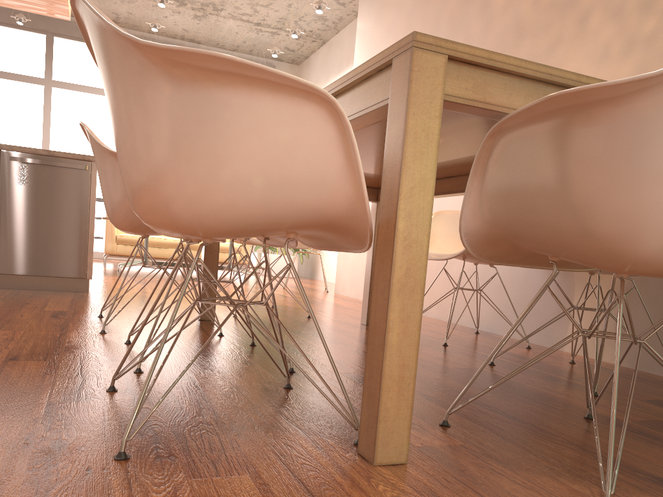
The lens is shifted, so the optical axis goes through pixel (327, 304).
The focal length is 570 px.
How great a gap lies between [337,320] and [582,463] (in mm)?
2302

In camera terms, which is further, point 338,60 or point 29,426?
point 338,60

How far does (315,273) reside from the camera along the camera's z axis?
824 cm

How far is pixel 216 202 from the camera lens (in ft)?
3.55

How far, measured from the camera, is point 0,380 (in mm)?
1490

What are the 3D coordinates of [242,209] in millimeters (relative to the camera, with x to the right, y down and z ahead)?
(-164, -183, 1103)

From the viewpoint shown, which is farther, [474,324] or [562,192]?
[474,324]

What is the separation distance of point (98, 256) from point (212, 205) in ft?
26.7

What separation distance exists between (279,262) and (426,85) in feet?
22.8

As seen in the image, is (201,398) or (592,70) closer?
(201,398)

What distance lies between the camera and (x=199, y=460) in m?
1.06

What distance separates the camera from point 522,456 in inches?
48.5

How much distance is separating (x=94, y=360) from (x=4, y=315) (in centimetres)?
104

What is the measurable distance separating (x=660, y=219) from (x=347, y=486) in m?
0.72

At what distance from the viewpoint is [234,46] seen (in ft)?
28.5

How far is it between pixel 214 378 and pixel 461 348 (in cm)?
141

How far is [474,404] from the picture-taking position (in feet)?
5.42

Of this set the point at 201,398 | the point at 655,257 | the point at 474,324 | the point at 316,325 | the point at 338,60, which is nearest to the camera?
the point at 655,257

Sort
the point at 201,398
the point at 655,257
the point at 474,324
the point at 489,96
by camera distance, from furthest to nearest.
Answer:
the point at 474,324
the point at 201,398
the point at 489,96
the point at 655,257

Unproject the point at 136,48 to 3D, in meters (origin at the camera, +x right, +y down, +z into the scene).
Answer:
(-0.34, -0.45, 1.01)

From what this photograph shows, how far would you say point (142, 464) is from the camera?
3.33 feet

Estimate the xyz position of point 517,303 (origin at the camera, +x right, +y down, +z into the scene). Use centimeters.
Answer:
(108, 0, 326)

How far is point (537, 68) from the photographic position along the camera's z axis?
1.14 m
